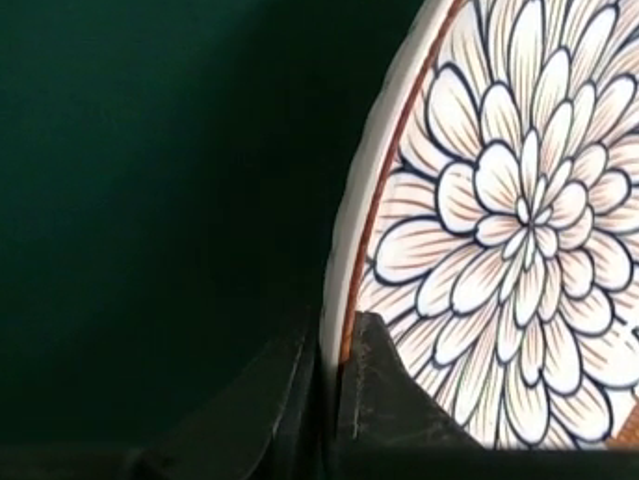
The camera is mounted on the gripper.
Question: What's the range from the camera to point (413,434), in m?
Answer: 0.082m

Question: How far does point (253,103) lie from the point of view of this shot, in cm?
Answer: 19.0cm

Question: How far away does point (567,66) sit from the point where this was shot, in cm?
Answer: 19.2cm

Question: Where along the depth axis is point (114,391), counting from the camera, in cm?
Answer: 17.9cm

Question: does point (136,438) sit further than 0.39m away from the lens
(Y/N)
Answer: N

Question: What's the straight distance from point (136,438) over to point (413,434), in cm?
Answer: 12.1cm

